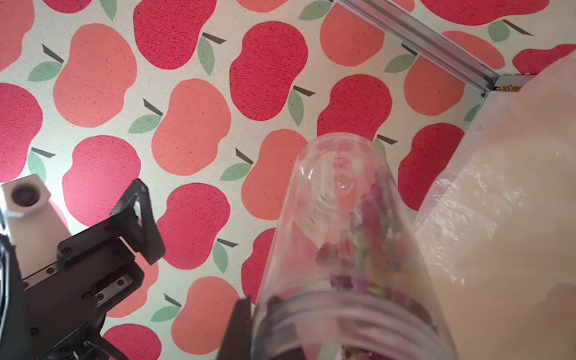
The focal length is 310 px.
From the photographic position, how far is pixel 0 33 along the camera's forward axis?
0.509 meters

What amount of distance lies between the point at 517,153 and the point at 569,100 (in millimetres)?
38

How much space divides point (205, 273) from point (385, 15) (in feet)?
2.013

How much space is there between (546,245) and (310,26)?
0.509 m

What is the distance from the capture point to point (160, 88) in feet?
1.911

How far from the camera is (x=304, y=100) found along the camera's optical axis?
62.9 centimetres

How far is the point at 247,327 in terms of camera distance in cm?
8.2

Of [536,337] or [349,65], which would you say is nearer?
[536,337]

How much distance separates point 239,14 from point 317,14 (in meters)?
0.154

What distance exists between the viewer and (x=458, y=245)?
22.2 cm

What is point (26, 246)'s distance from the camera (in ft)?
0.765

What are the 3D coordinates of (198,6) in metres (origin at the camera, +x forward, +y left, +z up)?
(0.553, 0.172, 0.311)

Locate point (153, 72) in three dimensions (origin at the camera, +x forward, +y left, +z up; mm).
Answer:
(572, 265, 197)

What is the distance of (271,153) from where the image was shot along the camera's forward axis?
25.50 inches

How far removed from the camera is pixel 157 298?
697 mm

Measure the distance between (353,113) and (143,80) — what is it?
428mm

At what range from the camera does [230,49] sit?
0.583 metres

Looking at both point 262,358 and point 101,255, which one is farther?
point 101,255

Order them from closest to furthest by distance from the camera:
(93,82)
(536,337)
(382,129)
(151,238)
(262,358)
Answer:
(262,358)
(536,337)
(151,238)
(93,82)
(382,129)

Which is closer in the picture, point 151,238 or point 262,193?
point 151,238

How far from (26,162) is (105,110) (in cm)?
19.1

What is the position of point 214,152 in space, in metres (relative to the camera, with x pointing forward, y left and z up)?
(0.631, 0.152, 0.055)

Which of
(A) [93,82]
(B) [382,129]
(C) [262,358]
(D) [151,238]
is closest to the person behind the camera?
(C) [262,358]
